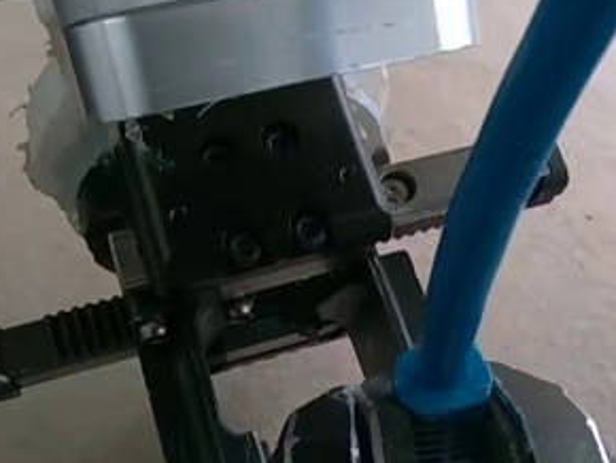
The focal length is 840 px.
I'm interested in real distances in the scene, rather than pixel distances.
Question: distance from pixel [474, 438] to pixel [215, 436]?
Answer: The vector from pixel [474, 438] to pixel [215, 436] has a length of 5.3 centimeters.

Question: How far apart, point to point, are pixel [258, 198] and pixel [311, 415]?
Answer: Pixel [258, 198] and pixel [311, 415] are 5.2 centimeters apart.

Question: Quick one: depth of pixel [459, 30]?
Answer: The distance between the camera and pixel [459, 30] comes out to 9.1 centimeters.

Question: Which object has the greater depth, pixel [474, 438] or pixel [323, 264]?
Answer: Measured from the camera, the farther of pixel [474, 438] and pixel [323, 264] is pixel [323, 264].

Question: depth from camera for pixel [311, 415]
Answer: The distance from the camera to pixel [311, 415] is 7.8 centimeters.

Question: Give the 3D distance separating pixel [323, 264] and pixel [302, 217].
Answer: The 3D distance between pixel [323, 264] and pixel [302, 217] comes to 0.9 centimeters.

